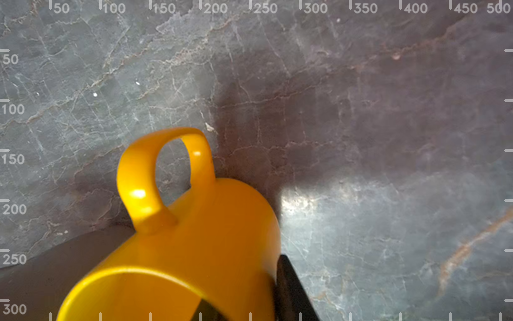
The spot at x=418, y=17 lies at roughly 4.8 in from the camera.
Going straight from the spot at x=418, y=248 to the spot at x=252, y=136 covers 5.5 in.
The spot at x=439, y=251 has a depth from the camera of 6.1 in.
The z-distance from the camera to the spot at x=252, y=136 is 6.0 in.
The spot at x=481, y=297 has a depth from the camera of 6.2 in.
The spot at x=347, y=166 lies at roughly 5.8 in from the camera.
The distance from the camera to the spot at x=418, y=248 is 6.1 in.
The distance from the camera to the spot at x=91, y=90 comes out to 6.3 in.
